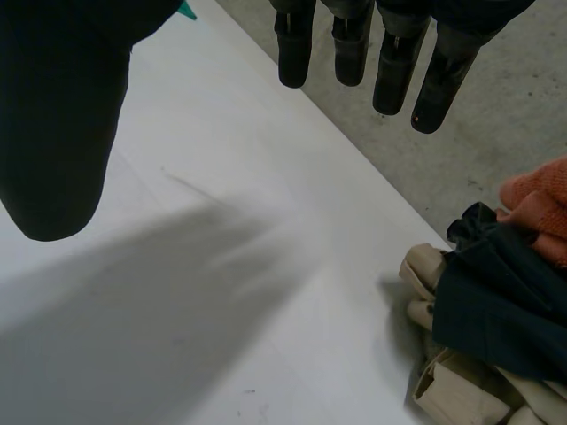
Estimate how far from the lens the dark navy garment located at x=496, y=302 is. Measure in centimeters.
About 22.5 centimeters.
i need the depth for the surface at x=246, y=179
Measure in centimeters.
About 31.5 centimeters.
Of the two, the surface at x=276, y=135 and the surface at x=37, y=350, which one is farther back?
The surface at x=276, y=135.
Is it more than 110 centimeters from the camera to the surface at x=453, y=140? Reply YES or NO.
NO.
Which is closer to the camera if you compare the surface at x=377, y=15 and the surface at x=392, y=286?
The surface at x=392, y=286.
